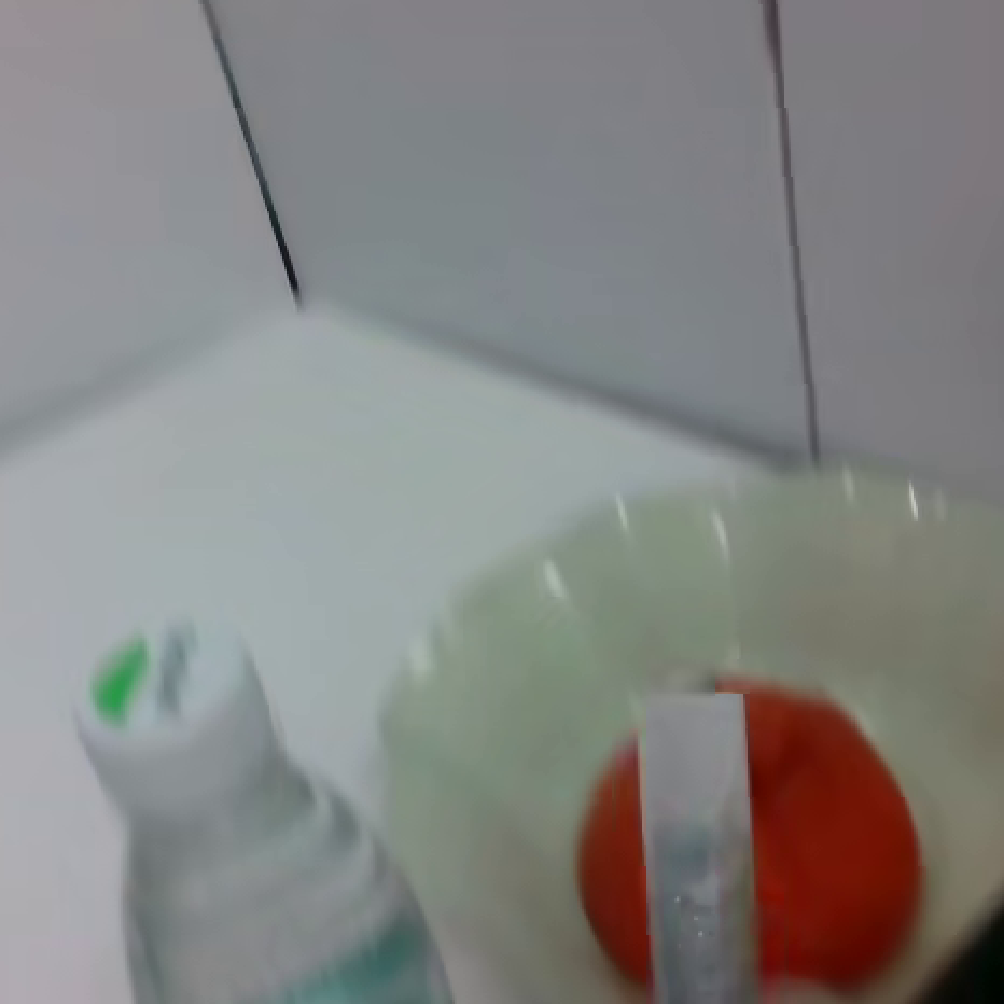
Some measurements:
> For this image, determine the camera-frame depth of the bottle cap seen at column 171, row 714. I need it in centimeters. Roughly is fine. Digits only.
22
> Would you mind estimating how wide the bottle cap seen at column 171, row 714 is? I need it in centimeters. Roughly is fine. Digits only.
3
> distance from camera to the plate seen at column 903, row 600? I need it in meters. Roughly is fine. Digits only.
0.42
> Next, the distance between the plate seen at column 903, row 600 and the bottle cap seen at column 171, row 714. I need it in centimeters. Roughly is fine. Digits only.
28
